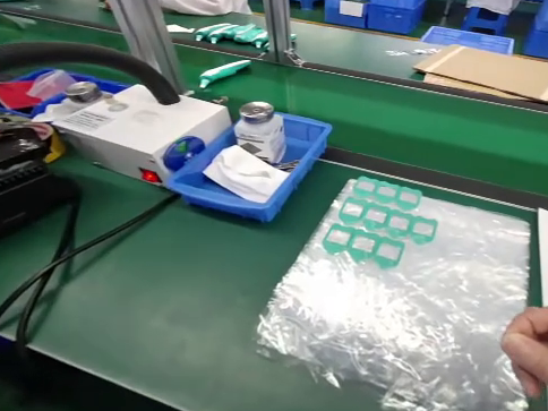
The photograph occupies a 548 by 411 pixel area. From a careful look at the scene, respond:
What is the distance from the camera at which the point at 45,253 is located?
1.653ft

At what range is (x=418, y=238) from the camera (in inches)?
16.39

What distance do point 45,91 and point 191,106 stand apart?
28.3 cm

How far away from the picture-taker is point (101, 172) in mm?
593

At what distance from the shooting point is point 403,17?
2.448m

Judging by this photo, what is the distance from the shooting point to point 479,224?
41.4 centimetres

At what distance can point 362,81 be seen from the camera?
29.63 inches

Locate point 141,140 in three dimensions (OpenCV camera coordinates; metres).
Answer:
(-0.154, -0.105, 0.470)

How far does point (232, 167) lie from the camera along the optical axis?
511 mm

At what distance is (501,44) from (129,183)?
165.8cm

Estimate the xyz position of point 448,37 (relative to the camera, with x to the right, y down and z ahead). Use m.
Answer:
(0.803, -1.039, 1.360)

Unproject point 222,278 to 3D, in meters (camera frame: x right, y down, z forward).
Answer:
(-0.047, 0.096, 0.455)

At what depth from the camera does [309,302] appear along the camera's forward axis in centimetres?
39.9

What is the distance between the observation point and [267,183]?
50.9 cm
